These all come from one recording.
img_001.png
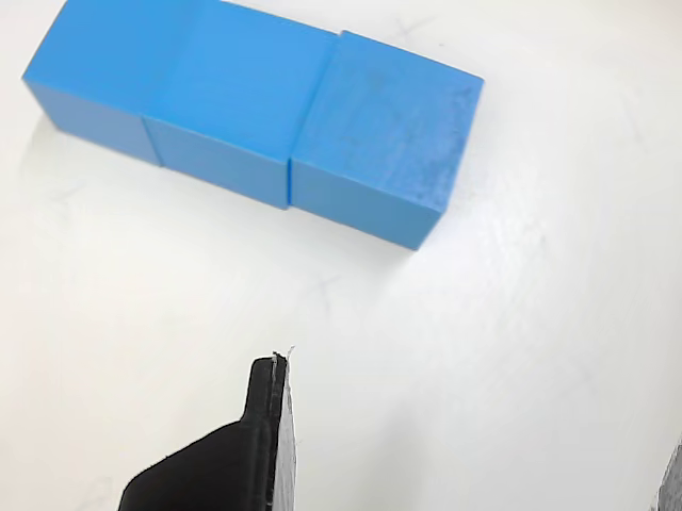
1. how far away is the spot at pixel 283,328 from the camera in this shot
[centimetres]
The spot at pixel 283,328 lies at roughly 26.6 cm from the camera.
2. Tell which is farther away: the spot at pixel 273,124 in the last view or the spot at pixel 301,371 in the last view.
Seen from the camera, of the spot at pixel 273,124 in the last view and the spot at pixel 301,371 in the last view the further one is the spot at pixel 301,371 in the last view.
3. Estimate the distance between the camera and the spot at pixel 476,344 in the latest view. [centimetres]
The distance from the camera to the spot at pixel 476,344 in the latest view comes out to 27.0 cm.
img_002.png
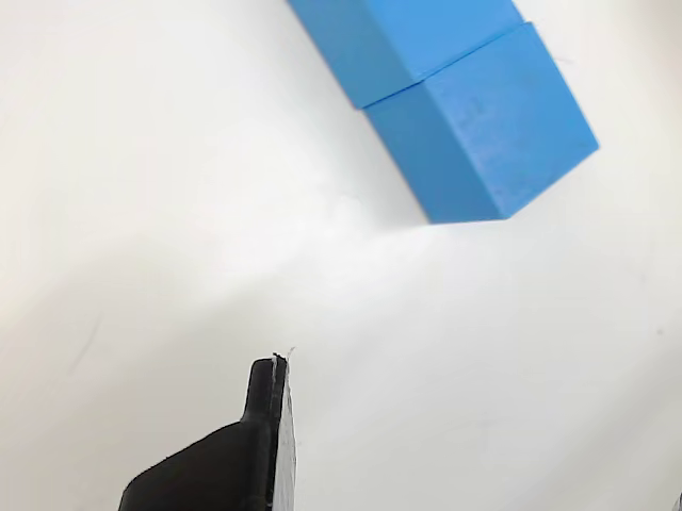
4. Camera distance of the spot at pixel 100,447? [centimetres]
The camera sees the spot at pixel 100,447 at a depth of 23.4 cm.
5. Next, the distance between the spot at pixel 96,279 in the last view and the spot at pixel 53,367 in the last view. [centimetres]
From the spot at pixel 96,279 in the last view to the spot at pixel 53,367 in the last view it is 3.5 cm.
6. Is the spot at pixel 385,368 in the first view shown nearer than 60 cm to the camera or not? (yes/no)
Yes.
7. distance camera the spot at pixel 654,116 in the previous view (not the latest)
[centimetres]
The spot at pixel 654,116 in the previous view (not the latest) appears at a camera distance of 29.9 cm.
